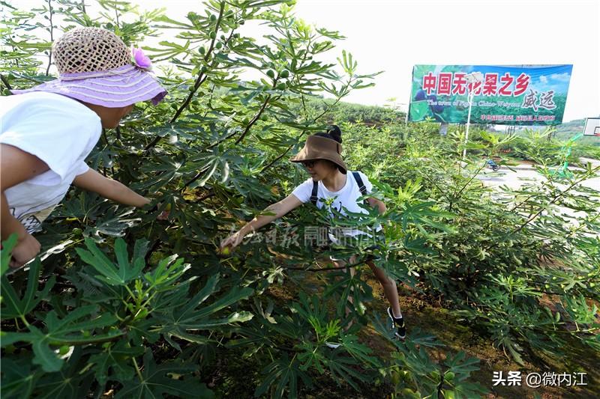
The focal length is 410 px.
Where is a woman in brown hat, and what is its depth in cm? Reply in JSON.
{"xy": [333, 196], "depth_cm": 257.8}
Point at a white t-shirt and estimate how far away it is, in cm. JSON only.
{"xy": [339, 199], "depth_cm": 266.9}
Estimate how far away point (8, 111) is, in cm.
127.2
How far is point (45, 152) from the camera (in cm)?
124.9
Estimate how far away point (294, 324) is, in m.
2.145
